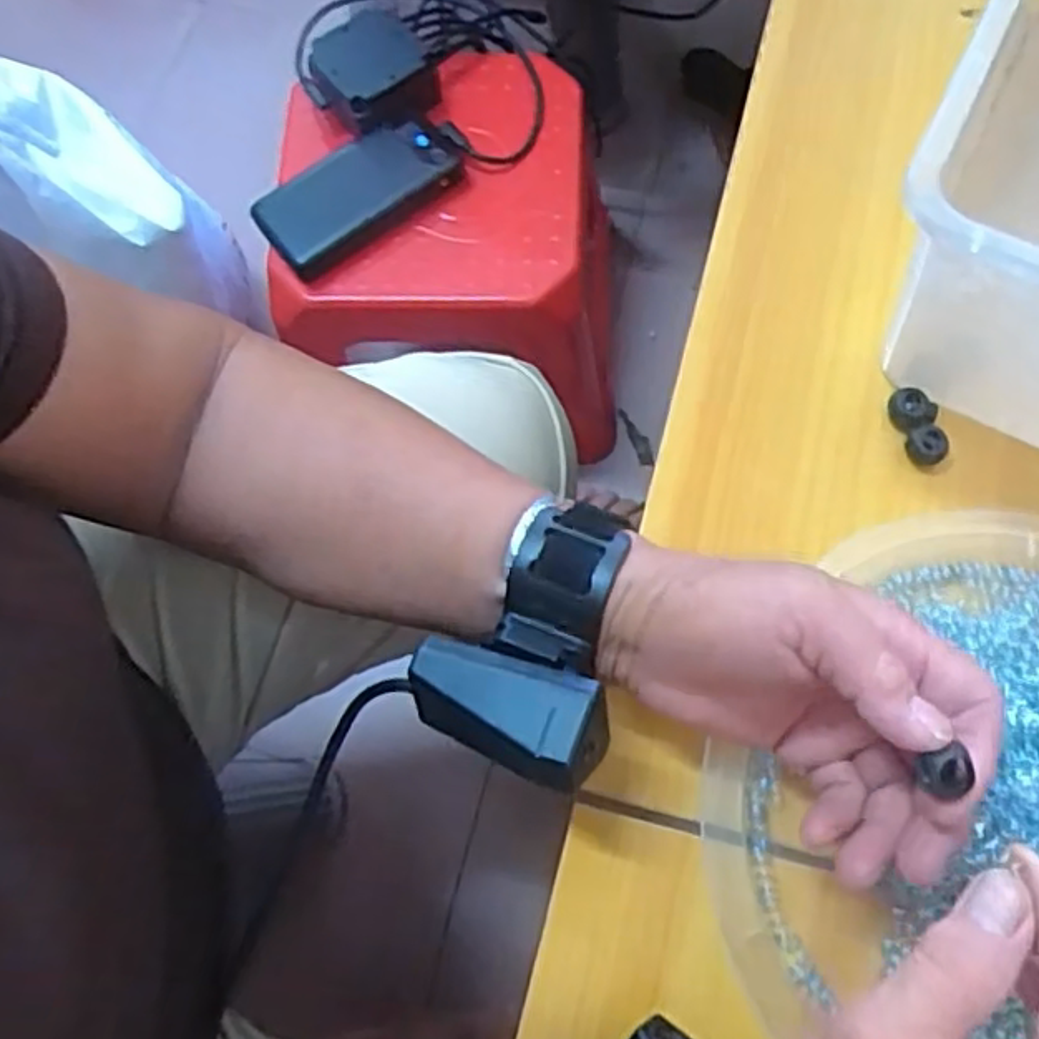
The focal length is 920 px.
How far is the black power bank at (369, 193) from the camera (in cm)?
69.4
